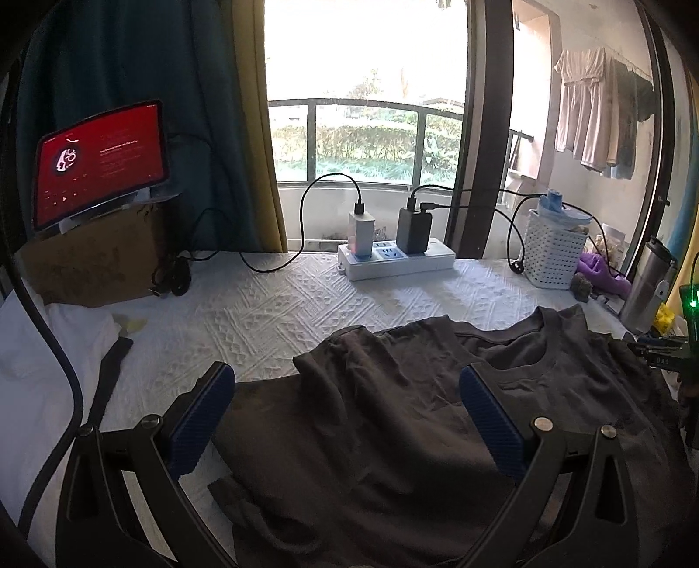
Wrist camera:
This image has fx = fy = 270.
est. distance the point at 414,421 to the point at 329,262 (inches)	11.6
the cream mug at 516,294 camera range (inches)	Not in frame.
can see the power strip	1.
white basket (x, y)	553,254
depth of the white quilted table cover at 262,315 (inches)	12.3
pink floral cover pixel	Not in the image.
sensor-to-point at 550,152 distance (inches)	58.1
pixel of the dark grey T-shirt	393,437
